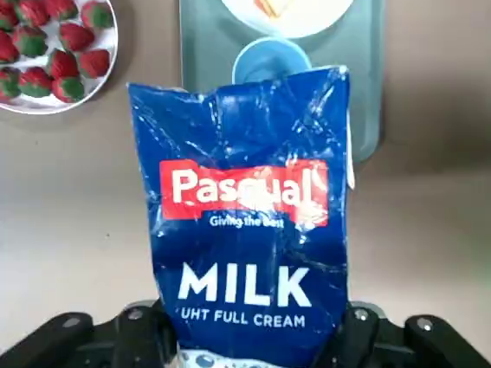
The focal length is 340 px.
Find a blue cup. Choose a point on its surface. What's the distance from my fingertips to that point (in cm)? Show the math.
Where the fingertips would meet: pixel (260, 279), depth ~ 15.6 cm
Blue cup: pixel (270, 57), depth ~ 36.3 cm
Ahead = object depth - fingertip depth = 36.3 - 15.6 = 20.7 cm
Right of the fingertips ~ 0.0 cm
Down from the fingertips ~ -17.2 cm
Distance = sqrt(ahead**2 + right**2 + down**2) = sqrt(20.7**2 + 0.0**2 + (-17.2)**2) = 26.9 cm
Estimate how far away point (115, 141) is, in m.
0.413
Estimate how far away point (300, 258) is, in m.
0.099
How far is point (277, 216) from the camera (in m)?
0.098
